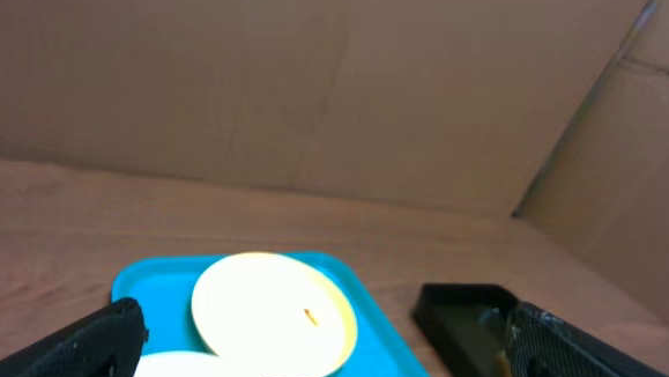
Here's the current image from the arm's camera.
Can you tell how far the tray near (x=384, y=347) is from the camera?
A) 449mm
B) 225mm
A
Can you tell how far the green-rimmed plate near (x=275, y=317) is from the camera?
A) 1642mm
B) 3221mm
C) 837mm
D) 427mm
D
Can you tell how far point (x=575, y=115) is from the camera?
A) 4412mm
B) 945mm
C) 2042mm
B
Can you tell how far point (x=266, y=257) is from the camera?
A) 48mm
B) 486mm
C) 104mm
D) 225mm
B
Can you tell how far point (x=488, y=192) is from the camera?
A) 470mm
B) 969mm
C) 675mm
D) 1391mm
B
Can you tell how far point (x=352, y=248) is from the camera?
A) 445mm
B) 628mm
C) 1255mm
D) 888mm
B
